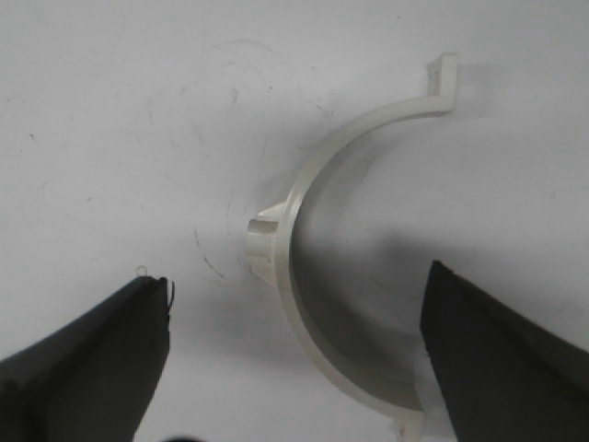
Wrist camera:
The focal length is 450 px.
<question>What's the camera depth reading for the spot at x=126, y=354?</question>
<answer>0.091m</answer>
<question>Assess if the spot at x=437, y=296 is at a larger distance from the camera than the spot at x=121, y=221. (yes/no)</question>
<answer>no</answer>
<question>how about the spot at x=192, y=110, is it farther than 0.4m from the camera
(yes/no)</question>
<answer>no</answer>
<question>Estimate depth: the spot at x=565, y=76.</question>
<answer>0.179m</answer>
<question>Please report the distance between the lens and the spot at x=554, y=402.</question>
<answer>0.069m</answer>
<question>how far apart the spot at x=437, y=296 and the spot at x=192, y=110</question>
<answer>0.124m</answer>
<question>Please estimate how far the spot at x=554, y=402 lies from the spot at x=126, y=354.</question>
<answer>0.076m</answer>
